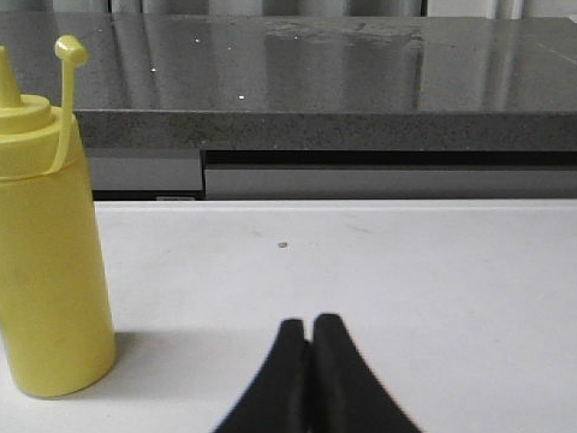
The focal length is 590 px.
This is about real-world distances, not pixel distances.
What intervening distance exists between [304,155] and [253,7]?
24.25 inches

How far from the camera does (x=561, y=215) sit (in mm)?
574

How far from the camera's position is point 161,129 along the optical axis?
22.41 inches

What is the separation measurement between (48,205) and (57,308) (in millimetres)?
63

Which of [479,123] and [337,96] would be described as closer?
[479,123]

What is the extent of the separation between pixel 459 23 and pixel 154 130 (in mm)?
678

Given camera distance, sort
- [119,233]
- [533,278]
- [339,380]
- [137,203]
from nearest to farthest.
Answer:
[339,380]
[533,278]
[119,233]
[137,203]

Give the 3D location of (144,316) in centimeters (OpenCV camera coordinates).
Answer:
(-10.4, 7.3, 43.6)

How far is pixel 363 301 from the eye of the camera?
0.451m

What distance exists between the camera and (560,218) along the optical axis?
568 millimetres

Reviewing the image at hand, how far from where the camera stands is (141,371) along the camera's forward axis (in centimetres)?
38.5

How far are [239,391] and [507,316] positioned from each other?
20.3cm

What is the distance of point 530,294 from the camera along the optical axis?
1.500 ft

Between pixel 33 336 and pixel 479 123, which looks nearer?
pixel 33 336

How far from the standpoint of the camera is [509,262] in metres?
0.497

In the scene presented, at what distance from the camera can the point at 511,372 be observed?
0.380 metres

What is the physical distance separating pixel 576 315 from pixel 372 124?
245 mm

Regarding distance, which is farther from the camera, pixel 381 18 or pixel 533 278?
pixel 381 18

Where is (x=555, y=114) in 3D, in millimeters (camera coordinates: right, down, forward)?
(255, -97, 557)

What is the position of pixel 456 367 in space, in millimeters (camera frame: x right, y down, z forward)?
(109, 98, 384)

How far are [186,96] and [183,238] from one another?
0.526ft

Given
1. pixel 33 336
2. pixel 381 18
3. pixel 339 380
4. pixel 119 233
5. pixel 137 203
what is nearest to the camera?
pixel 339 380

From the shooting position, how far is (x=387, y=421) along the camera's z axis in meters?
0.078
